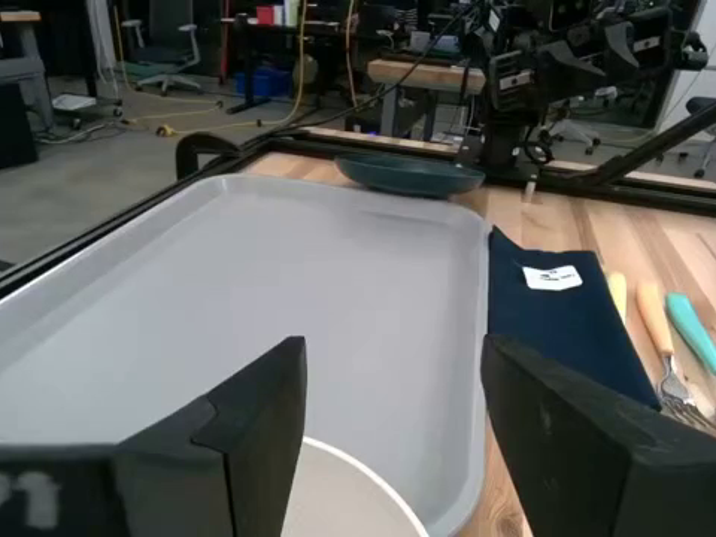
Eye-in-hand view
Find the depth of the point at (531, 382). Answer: About 3.2 in.
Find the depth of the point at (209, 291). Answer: About 16.6 in.
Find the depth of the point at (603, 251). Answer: About 21.6 in.
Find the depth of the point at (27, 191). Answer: About 104.7 in.
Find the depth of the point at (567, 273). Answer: About 18.2 in.
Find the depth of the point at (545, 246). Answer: About 21.7 in.
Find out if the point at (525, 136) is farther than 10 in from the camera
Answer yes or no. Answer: yes
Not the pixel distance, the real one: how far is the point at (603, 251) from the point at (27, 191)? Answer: About 118.9 in apart.
